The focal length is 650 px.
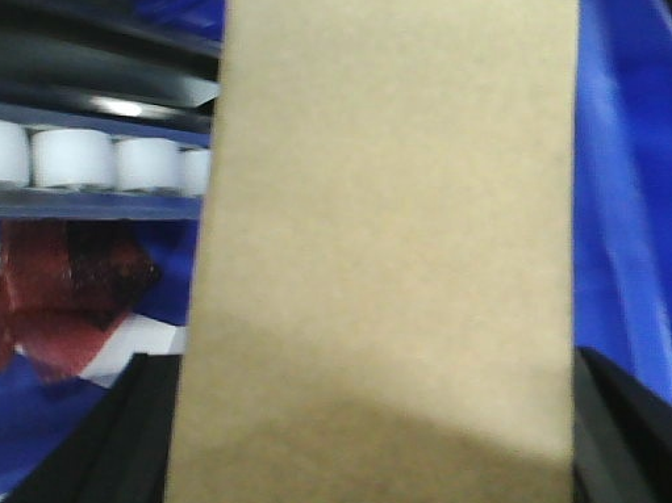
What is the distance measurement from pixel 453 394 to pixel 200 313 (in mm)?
33

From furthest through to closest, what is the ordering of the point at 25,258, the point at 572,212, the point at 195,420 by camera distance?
the point at 25,258 > the point at 572,212 > the point at 195,420

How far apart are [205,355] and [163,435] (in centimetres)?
1.2

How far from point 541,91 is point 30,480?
0.260ft

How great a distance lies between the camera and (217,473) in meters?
0.081

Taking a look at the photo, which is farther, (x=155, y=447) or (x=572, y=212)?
(x=572, y=212)

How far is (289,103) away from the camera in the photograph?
3.45 inches

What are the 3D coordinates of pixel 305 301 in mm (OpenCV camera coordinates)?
(-4, 6, 84)

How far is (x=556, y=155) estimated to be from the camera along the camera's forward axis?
86 millimetres

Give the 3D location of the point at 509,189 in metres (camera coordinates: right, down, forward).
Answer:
(0.023, -0.008, 0.085)

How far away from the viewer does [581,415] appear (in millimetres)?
94

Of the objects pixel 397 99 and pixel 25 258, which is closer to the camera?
pixel 397 99

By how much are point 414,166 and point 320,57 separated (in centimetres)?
2.0

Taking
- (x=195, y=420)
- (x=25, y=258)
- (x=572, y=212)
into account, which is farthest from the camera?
(x=25, y=258)

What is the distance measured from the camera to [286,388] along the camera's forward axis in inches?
3.26

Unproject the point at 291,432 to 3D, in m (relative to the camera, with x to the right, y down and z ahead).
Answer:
(-0.005, 0.022, 0.082)

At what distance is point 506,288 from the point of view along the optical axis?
8.3 cm

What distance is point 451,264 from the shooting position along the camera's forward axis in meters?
0.084

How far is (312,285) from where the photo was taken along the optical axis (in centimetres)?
8.4

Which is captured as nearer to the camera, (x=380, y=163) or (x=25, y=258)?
(x=380, y=163)

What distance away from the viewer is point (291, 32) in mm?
88
